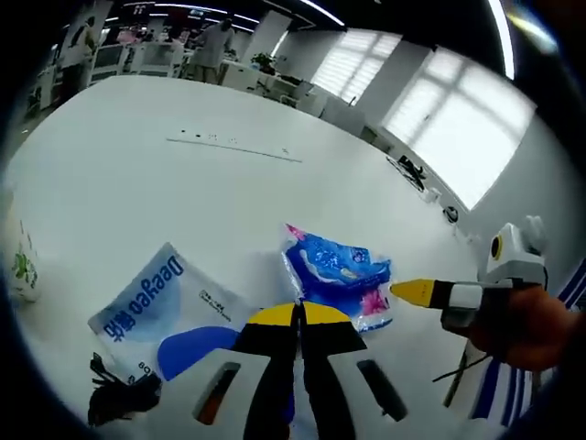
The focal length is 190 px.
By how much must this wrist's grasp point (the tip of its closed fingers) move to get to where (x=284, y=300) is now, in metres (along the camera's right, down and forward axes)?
(-0.012, 0.030, 0.055)

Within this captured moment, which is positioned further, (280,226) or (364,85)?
(364,85)

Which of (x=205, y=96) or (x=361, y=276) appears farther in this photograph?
(x=205, y=96)

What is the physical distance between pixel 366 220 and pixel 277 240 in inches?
8.94

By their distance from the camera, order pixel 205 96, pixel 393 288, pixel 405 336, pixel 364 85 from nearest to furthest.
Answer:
pixel 393 288
pixel 405 336
pixel 205 96
pixel 364 85

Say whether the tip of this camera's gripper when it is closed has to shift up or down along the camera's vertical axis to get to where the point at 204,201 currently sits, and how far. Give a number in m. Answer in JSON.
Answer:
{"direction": "up", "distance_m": 0.072}

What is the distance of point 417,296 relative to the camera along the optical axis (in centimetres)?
13.6

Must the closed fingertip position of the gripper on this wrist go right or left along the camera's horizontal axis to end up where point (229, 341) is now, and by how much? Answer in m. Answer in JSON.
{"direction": "left", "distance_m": 0.049}

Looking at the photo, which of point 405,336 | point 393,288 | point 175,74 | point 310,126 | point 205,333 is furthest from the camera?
point 175,74

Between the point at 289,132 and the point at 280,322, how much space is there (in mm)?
568

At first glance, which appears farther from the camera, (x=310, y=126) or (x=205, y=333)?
(x=310, y=126)

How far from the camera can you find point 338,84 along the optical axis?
3169 mm

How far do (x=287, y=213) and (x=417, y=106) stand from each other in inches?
111.03

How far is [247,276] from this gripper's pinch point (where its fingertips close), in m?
0.073

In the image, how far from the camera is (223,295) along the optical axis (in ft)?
0.461

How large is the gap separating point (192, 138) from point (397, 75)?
3.254 meters

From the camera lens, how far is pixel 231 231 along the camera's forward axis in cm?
20.7

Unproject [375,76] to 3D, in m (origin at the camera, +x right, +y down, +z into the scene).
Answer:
(1.307, -2.400, 2.422)

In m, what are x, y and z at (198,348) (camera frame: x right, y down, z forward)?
(-0.072, 0.093, 0.101)

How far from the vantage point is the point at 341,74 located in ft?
10.115

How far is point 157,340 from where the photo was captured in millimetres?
90

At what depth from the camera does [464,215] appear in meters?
1.570

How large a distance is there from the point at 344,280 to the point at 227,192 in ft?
0.612

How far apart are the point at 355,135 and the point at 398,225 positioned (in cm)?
149.9

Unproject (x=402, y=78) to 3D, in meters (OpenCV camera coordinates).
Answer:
(1.585, -2.138, 2.046)

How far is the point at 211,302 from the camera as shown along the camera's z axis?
13.2 cm

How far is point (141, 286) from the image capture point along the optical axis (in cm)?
9.6
